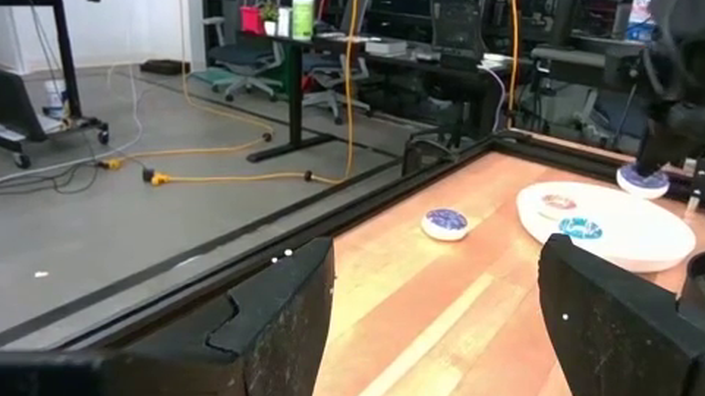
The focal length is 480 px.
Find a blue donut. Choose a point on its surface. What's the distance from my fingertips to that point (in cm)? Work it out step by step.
Where the fingertips would meet: at (440, 260), depth: about 11.0 cm
Blue donut: at (584, 223), depth: about 53.8 cm
Ahead = object depth - fingertip depth = 53.8 - 11.0 = 42.8 cm
Right of the fingertips: about 20.2 cm
Down from the fingertips: about 3.4 cm
Total distance = sqrt(ahead^2 + right^2 + down^2) = sqrt(42.8^2 + 20.2^2 + 3.4^2) = 47.4 cm
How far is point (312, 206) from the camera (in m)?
2.519
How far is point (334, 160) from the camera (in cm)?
317.0
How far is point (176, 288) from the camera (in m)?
0.373
